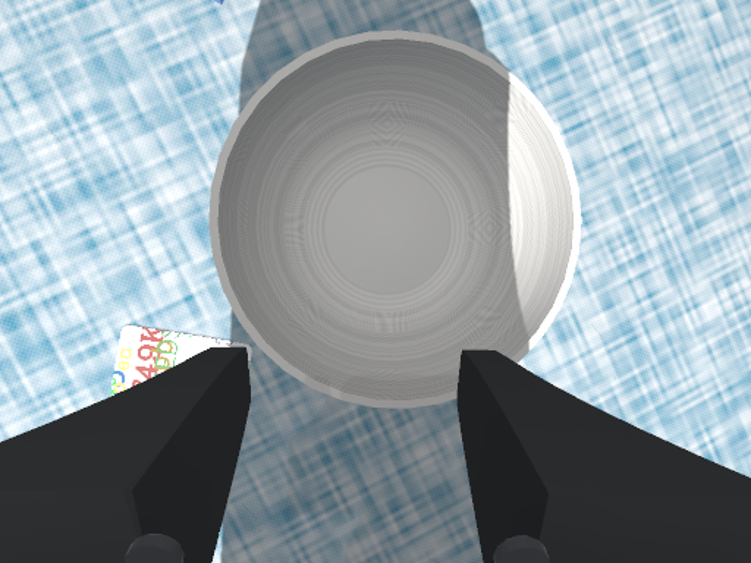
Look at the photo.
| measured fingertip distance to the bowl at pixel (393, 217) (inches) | 5.0 |
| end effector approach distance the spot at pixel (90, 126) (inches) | 5.1 |
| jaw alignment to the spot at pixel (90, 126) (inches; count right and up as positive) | [-4.4, +1.3] |
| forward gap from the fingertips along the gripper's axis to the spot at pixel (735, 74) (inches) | 6.8 |
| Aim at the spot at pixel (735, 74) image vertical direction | up |
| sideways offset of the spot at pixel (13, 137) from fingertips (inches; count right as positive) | -5.5 |
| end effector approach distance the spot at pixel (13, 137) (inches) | 4.9 |
